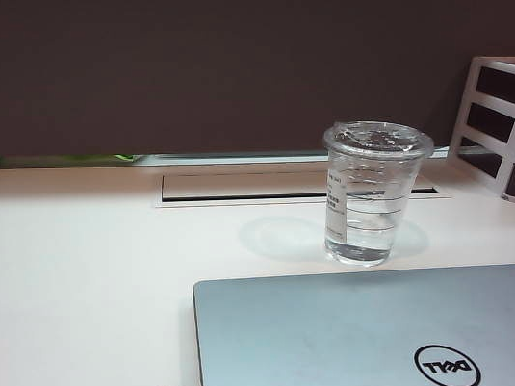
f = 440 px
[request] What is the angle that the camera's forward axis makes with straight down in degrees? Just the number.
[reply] 67
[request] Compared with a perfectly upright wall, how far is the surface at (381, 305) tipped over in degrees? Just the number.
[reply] 90
